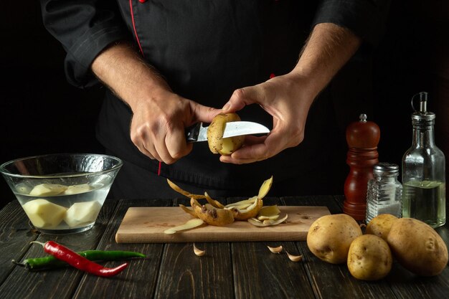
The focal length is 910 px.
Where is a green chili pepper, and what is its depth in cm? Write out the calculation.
Pixel: (87, 254)
Endpoints: (12, 262), (144, 254)
Size in pixels = √((144 - 12)² + (262 - 254)²) = 132 px
Physical size ≈ 21.2 cm
Depth = focal length × physical size / size in pixels = 910 × 21.2 / 132 = 146.2 cm
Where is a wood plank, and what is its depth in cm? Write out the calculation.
Pixel: (233, 231)
Endpoints: (118, 229), (329, 213)
Size in pixels = √((329 - 118)² + (229 - 213)²) = 212 px
Physical size ≈ 36.9 cm
Depth = focal length × physical size / size in pixels = 910 × 36.9 / 212 = 158.4 cm
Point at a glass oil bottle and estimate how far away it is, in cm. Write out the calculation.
Pixel: (424, 170)
Endpoints: (420, 92), (429, 224)
Size in pixels = √((429 - 420)² + (224 - 92)²) = 132 px
Physical size ≈ 23.3 cm
Depth = focal length × physical size / size in pixels = 910 × 23.3 / 132 = 160.6 cm
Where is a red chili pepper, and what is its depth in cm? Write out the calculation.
Pixel: (79, 260)
Endpoints: (32, 241), (116, 274)
Size in pixels = √((116 - 32)² + (274 - 241)²) = 90 px
Physical size ≈ 14.4 cm
Depth = focal length × physical size / size in pixels = 910 × 14.4 / 90 = 145.6 cm
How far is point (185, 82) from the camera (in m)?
1.881
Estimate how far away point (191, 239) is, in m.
1.565
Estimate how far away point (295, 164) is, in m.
1.983
